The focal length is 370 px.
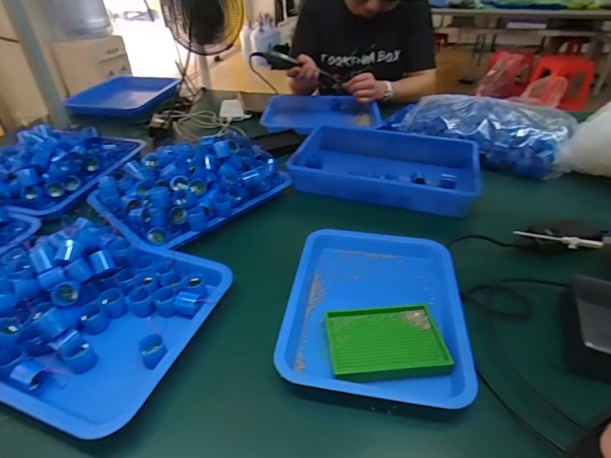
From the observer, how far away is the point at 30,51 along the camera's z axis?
959 mm

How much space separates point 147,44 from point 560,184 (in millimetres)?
2362

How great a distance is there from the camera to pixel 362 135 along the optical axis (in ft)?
3.107

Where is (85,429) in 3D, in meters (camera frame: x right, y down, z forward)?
(-0.212, 0.194, 0.355)

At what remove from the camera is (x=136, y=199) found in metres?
0.649

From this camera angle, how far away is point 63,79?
7.296ft

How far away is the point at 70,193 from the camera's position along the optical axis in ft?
2.380

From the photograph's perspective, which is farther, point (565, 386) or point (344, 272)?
point (344, 272)

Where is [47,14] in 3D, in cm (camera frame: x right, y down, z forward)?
(-142.3, -118.6, 203.5)

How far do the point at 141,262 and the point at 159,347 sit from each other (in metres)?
0.158

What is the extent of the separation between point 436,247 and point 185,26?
1.361m

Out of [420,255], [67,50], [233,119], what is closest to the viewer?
[420,255]

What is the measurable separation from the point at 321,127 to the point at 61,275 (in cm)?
62.9

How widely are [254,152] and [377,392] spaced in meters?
0.528

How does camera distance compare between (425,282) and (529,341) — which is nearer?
(529,341)

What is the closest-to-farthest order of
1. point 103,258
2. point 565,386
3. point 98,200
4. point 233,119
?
point 565,386, point 103,258, point 98,200, point 233,119

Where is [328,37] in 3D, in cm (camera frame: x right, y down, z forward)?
(7.7, -63.7, 123.1)

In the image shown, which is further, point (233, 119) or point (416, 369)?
point (233, 119)

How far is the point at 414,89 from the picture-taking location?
125.3 centimetres

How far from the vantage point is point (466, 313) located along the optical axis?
482 mm

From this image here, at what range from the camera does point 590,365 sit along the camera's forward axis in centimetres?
44.5

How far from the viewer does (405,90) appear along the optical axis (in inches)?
50.27

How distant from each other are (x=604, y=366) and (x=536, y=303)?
0.327 ft
